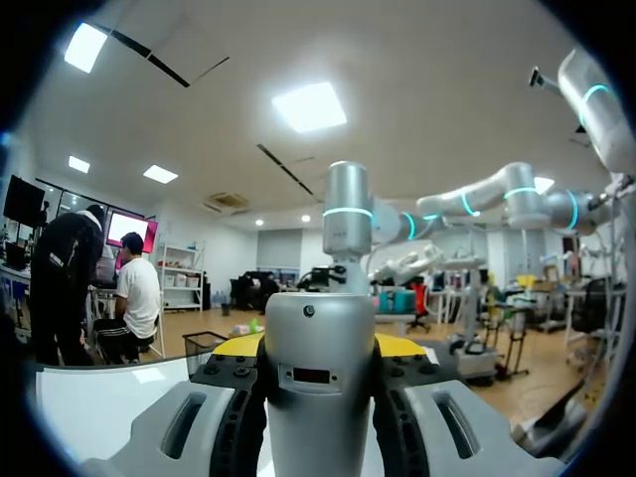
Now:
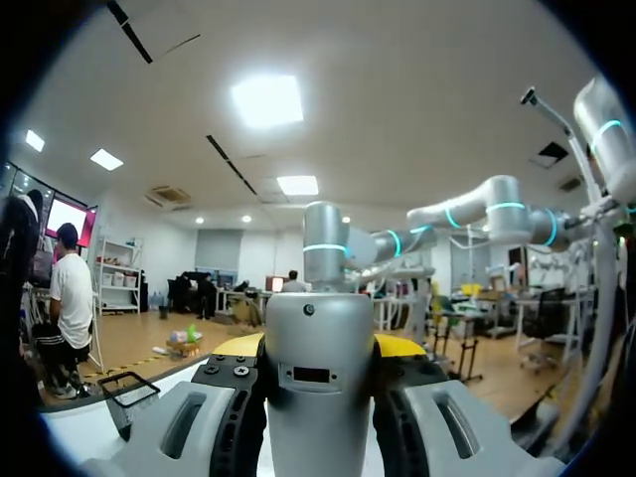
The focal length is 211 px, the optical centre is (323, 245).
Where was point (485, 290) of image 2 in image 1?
[539, 281]
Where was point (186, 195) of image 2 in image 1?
[243, 199]
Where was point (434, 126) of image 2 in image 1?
[471, 113]
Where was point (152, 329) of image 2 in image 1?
[214, 324]
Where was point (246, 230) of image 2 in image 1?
[306, 229]
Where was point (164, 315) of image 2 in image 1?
[226, 312]
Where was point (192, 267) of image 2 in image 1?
[254, 267]
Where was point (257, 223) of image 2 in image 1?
[316, 221]
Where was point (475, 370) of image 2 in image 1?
[522, 364]
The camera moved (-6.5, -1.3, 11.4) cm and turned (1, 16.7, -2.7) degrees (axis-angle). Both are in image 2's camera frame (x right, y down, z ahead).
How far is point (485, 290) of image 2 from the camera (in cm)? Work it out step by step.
Same point in image 1: (539, 281)
Lens distortion: too large to triangulate
Depth by eye ≈ 326.0 cm
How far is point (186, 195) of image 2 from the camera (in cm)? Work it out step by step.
Same point in image 1: (243, 199)
Lens distortion: too large to triangulate
Depth by eye ≈ 350.2 cm
